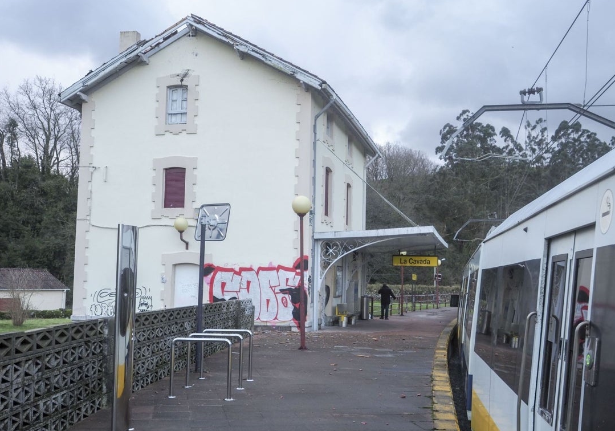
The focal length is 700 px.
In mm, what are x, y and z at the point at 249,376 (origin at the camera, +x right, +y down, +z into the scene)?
(-864, 2394, 10441)

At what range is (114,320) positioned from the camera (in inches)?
289

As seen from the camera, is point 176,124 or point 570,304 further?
point 176,124

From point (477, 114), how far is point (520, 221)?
6.36 m

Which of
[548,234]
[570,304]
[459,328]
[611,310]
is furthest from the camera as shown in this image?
[459,328]

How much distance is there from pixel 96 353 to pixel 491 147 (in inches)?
1825

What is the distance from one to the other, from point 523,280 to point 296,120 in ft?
52.5

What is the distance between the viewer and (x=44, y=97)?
56733 mm

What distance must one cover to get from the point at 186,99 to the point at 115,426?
16.5 metres

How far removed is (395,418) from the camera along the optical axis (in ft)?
26.3

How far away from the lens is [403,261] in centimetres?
2686

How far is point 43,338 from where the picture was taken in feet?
21.1

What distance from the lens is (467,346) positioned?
1129 centimetres

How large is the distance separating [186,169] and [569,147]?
1294 cm

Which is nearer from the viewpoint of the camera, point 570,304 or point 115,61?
point 570,304

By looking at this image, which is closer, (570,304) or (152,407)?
(570,304)

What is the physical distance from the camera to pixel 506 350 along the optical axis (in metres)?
5.73

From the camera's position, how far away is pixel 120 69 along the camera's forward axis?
2231cm

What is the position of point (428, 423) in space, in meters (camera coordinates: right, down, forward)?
(1.34, 2.30, 7.74)

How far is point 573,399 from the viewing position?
3393mm

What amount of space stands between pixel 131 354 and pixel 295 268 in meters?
13.7

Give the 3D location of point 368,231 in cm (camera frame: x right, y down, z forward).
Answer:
(176, 47, 2021)

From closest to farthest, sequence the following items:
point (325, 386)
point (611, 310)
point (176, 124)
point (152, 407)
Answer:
point (611, 310) → point (152, 407) → point (325, 386) → point (176, 124)
